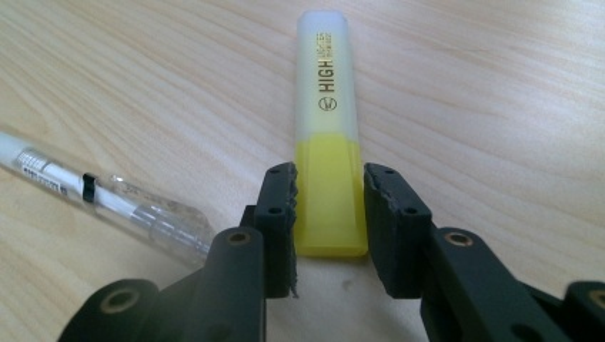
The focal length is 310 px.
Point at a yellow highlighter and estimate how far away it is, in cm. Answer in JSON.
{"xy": [330, 235], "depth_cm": 8.6}
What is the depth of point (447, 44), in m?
0.159
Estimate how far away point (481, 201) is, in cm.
11.5
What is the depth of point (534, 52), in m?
0.155
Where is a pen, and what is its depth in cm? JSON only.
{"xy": [127, 205], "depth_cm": 10.9}
